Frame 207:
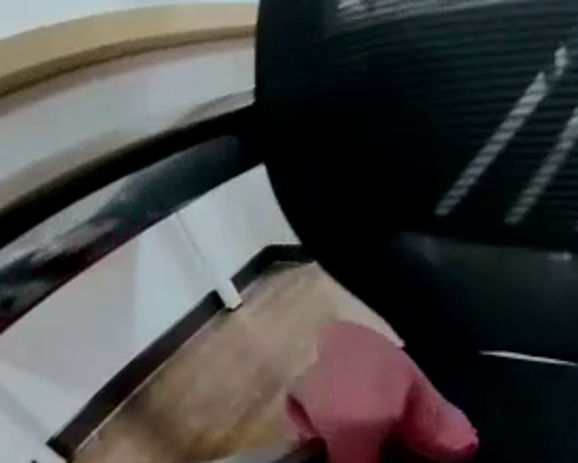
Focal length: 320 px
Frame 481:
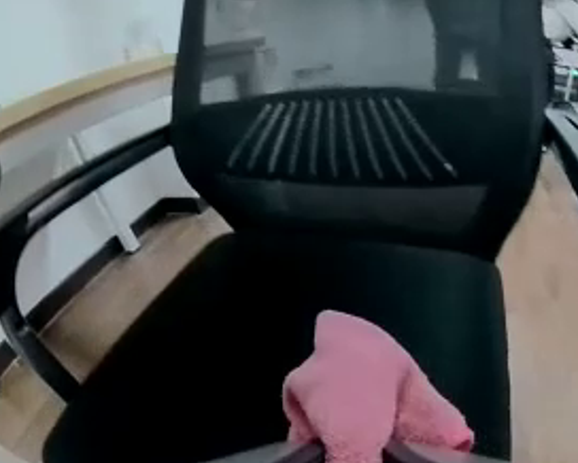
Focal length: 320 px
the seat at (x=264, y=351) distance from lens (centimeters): 36.8
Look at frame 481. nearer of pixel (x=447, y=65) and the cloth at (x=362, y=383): cloth at (x=362, y=383)
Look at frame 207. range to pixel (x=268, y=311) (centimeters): 127.6
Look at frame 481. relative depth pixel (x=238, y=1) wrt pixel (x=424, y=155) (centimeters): 6.9
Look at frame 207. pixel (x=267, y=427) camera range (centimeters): 74.4
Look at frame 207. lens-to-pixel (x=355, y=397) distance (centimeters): 9.8
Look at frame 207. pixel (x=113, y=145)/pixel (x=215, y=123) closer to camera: pixel (x=113, y=145)
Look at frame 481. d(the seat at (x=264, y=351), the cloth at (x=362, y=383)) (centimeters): 28.8
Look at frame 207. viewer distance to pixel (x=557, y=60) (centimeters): 9.0
